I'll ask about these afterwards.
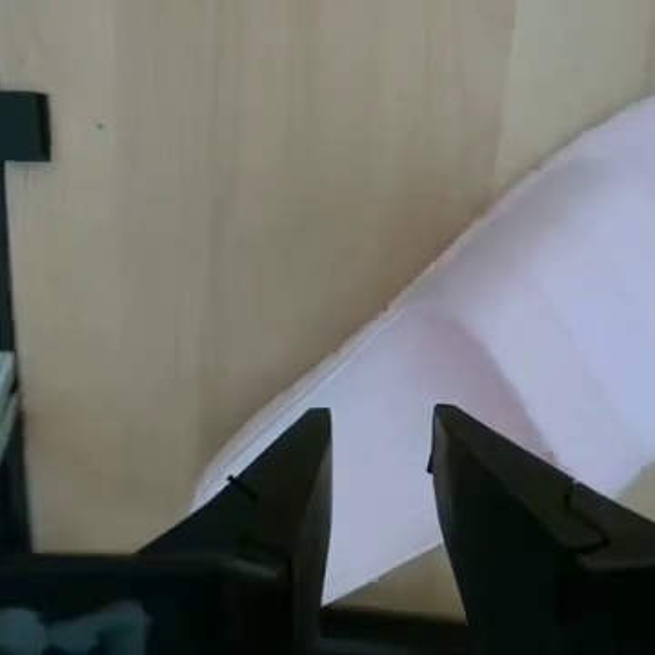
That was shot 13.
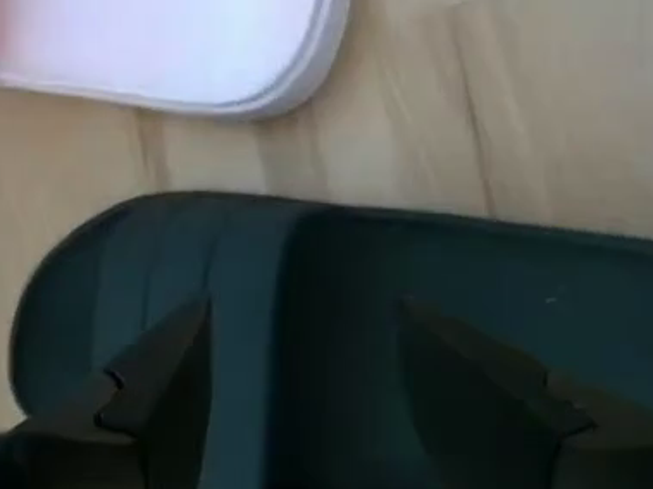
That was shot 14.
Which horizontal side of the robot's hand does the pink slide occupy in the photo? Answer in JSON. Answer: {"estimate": "left"}
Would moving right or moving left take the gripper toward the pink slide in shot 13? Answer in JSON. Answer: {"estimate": "right"}
